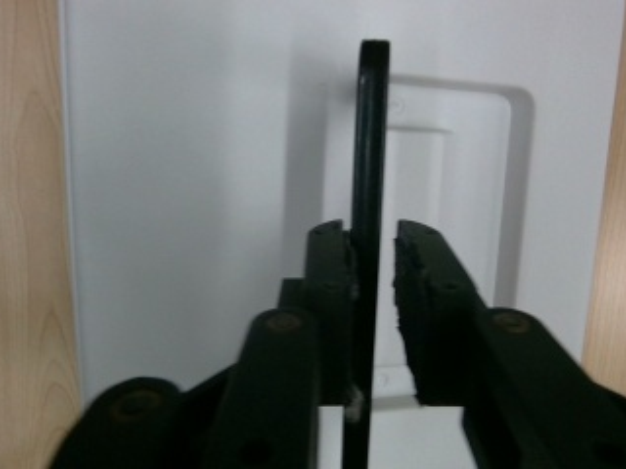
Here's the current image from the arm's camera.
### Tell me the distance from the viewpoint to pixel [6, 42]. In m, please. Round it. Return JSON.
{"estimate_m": 0.24}

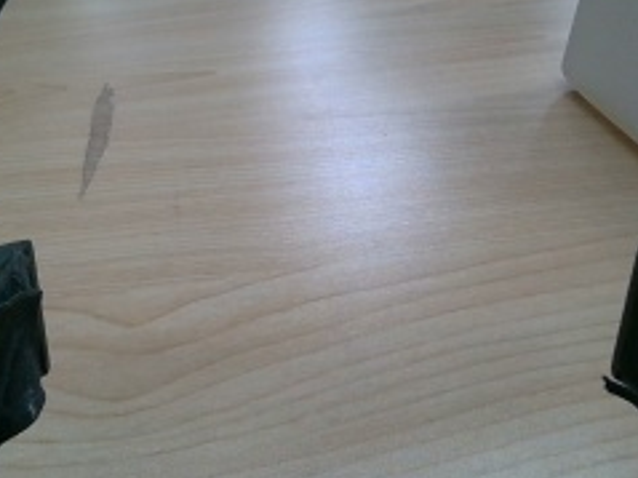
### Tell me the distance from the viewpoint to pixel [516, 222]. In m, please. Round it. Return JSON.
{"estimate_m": 0.20}

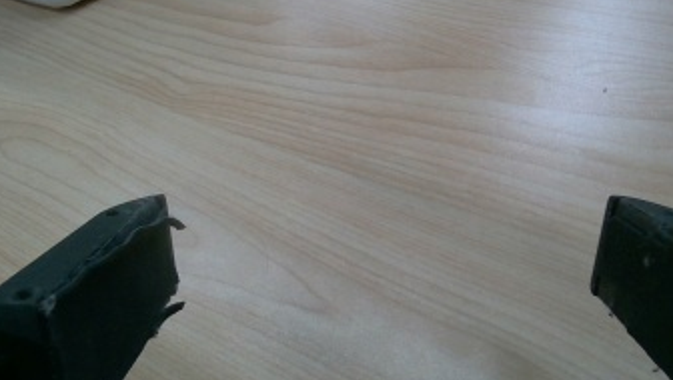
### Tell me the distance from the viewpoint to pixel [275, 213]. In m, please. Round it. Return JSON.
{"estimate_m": 0.15}

